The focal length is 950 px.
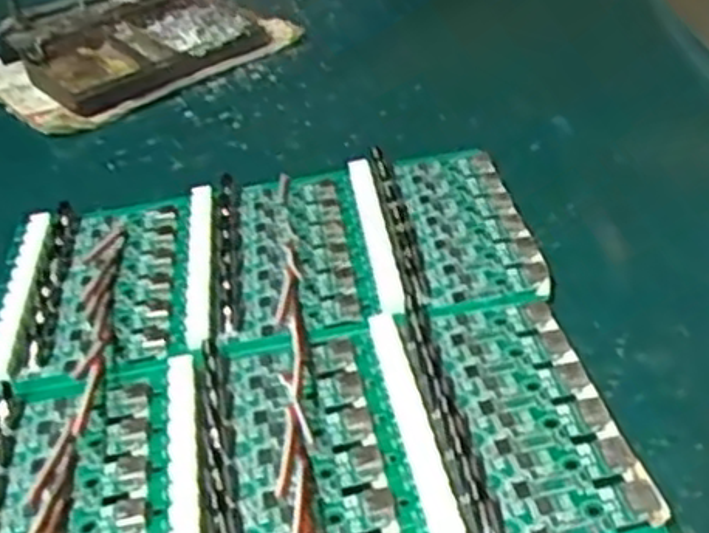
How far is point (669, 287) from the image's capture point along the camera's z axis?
1.018 ft

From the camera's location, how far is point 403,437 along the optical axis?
0.864 ft

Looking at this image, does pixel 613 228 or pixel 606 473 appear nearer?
pixel 606 473

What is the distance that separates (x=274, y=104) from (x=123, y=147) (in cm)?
7.4

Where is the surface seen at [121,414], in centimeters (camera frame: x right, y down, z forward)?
(-6.9, 4.4, 28.8)

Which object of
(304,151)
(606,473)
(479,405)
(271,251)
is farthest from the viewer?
(304,151)

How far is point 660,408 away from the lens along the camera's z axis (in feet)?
0.872

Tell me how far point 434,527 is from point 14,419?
135mm

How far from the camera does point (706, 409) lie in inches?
10.29

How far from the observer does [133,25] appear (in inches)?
20.68

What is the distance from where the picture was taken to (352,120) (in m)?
0.437

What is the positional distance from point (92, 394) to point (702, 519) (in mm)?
180

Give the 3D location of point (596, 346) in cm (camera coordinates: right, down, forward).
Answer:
(7.5, 2.5, 29.1)

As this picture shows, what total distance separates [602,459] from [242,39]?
0.329 meters

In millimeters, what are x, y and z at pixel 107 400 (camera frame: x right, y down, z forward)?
(-75, 41, 296)

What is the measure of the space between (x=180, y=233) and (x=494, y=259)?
12.1 cm

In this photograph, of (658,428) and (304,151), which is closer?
(658,428)

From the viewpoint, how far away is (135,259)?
35.8cm

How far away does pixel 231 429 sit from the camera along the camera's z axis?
277mm

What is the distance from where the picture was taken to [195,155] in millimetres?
425

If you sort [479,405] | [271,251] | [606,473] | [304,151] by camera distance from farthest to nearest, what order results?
[304,151], [271,251], [479,405], [606,473]

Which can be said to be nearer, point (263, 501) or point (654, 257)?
point (263, 501)

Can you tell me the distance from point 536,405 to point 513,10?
0.330m
